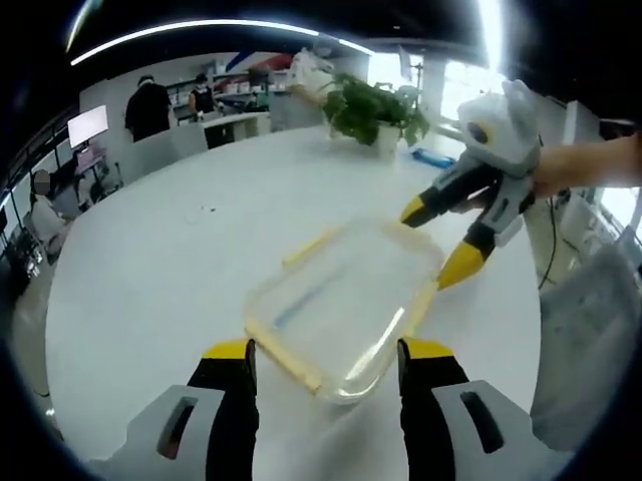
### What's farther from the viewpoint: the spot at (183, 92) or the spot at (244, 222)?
the spot at (183, 92)

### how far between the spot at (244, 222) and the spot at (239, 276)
0.124 m

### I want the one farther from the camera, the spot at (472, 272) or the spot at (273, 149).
the spot at (273, 149)

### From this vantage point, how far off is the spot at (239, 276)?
0.256 m

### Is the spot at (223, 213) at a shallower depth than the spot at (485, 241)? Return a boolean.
false

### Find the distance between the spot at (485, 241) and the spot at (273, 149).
0.772 m

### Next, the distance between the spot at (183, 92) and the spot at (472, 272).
4.034 m

